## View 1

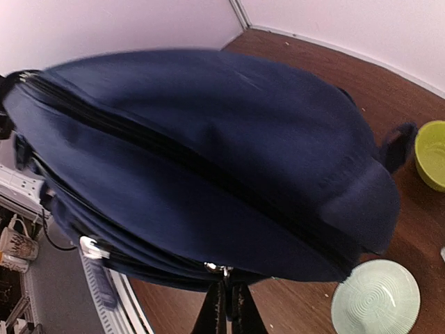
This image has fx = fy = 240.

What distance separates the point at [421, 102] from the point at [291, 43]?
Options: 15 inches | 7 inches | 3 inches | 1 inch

15 inches

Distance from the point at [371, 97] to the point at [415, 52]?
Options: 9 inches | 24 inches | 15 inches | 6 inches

6 inches

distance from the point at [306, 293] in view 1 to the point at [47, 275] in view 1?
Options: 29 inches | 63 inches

29 inches

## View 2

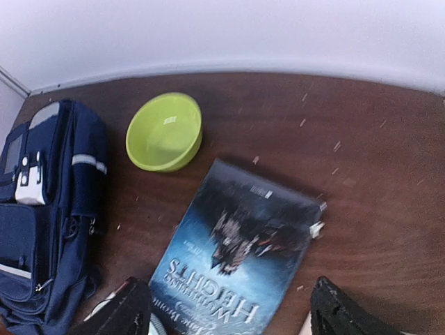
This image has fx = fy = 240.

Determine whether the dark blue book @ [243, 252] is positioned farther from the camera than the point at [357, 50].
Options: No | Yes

No

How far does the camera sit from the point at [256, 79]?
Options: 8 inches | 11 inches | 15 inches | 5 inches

15 inches

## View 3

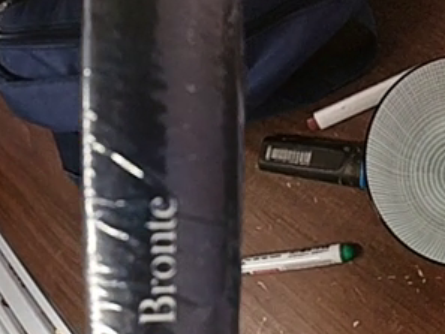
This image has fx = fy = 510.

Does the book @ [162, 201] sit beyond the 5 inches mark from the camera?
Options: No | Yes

No

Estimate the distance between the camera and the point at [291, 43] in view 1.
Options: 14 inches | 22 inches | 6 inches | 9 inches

22 inches

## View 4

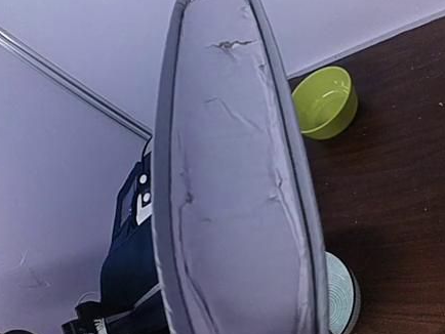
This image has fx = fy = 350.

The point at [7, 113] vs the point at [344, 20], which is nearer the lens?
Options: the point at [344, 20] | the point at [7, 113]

the point at [344, 20]

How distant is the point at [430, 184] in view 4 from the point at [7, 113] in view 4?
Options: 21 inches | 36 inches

36 inches

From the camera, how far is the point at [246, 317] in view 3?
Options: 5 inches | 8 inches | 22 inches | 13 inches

13 inches

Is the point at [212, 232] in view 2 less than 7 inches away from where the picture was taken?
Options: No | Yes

No

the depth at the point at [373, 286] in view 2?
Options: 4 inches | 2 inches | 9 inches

9 inches

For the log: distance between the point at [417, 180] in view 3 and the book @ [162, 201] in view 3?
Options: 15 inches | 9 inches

9 inches

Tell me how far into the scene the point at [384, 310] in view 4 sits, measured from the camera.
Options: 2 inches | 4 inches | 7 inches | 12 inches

12 inches

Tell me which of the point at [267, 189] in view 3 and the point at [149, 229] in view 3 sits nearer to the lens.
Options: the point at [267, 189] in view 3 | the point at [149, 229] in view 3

the point at [149, 229] in view 3

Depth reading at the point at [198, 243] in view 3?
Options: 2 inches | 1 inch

2 inches

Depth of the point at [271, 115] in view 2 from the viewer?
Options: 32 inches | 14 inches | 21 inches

14 inches

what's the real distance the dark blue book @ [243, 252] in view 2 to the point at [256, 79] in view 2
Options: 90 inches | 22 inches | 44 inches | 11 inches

11 inches

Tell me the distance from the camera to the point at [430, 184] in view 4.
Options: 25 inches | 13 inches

13 inches

